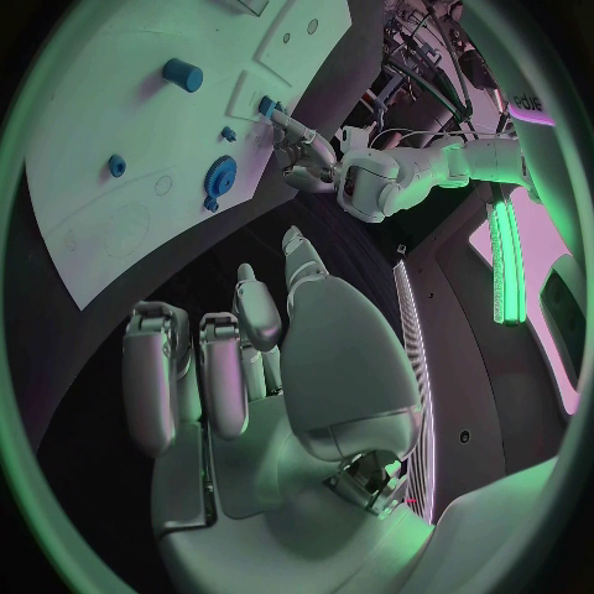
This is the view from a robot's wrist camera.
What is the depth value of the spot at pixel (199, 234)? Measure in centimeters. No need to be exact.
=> 30
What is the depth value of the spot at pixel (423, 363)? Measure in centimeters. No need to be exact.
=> 155
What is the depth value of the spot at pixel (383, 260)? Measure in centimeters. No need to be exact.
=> 260
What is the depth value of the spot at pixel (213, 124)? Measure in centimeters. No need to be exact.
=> 15
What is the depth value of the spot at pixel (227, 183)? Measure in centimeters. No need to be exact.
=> 24
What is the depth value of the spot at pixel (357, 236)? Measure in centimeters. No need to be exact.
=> 211
